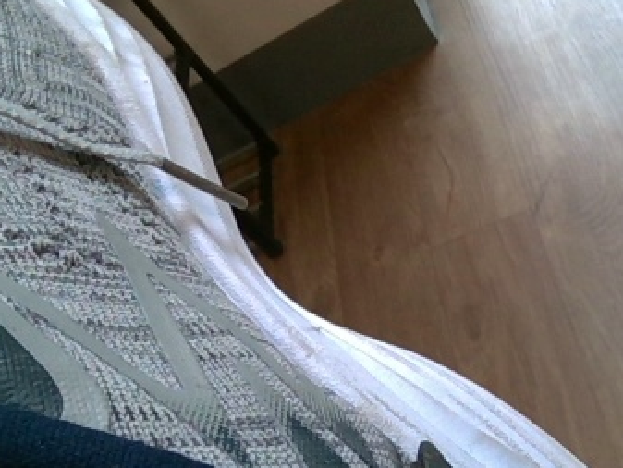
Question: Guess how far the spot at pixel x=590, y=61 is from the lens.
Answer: 76.6cm

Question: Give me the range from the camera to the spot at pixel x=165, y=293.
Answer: 10.0cm

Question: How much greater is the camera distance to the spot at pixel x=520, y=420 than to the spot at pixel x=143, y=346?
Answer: 4.8cm

